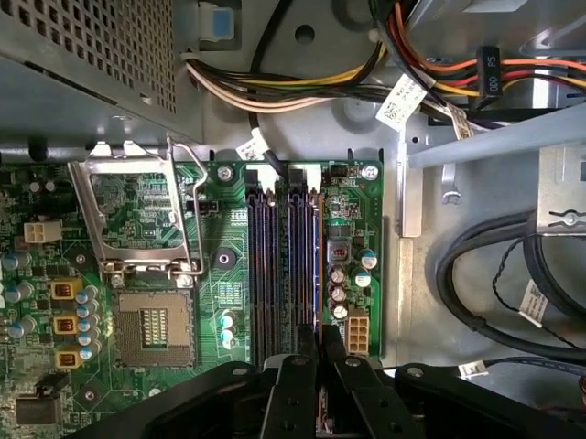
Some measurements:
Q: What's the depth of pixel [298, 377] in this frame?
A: approximately 10.4 cm
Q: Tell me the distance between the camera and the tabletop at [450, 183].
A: no tabletop in this image
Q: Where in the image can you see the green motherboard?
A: [362, 196]
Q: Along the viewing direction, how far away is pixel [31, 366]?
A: approximately 19.2 cm
